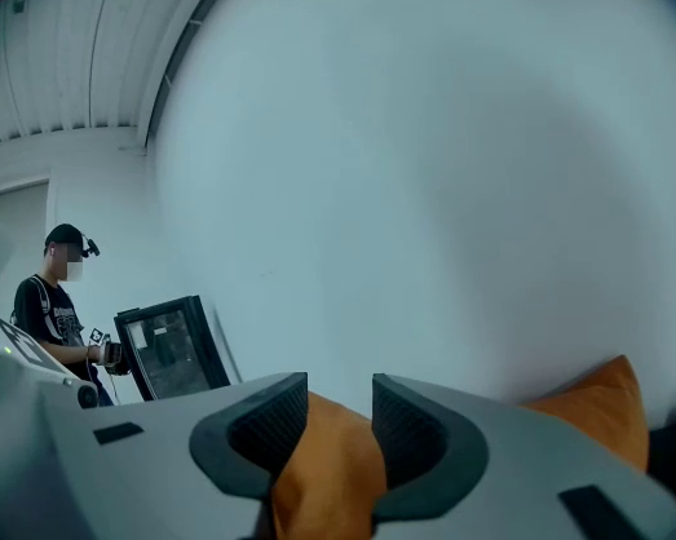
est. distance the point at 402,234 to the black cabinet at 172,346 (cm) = 90.4
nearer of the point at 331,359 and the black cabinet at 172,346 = point at 331,359
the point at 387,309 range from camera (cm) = 26.3
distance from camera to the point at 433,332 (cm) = 22.9
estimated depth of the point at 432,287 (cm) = 22.2
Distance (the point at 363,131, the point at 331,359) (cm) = 38.1
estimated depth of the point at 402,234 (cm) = 23.3
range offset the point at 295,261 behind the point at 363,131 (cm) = 12.3
